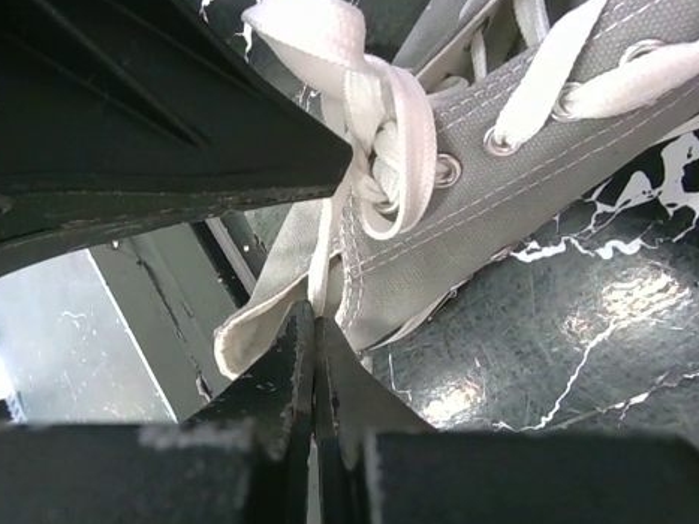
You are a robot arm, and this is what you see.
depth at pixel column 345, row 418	3 in
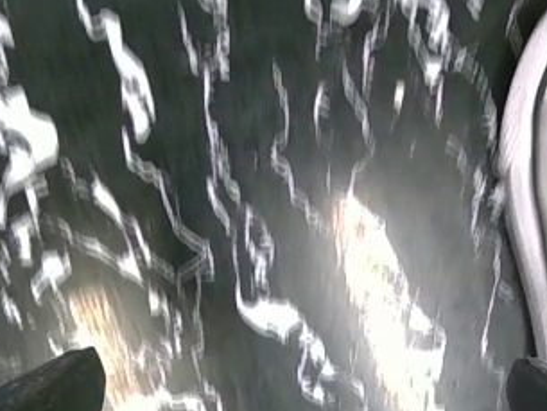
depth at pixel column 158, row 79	13 in
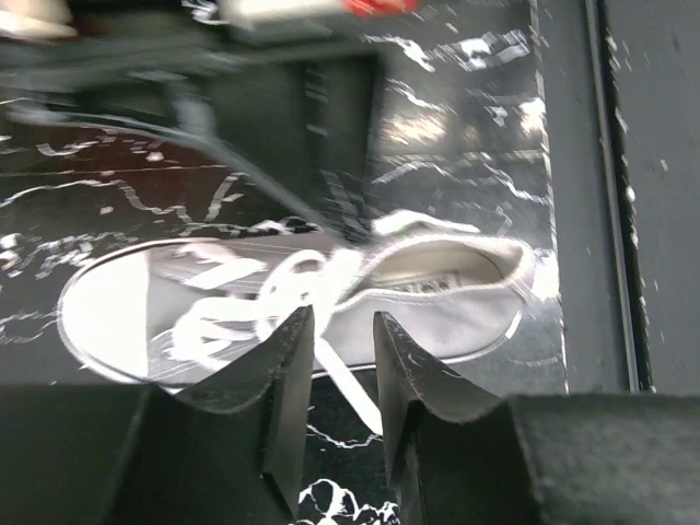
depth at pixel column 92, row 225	11 in
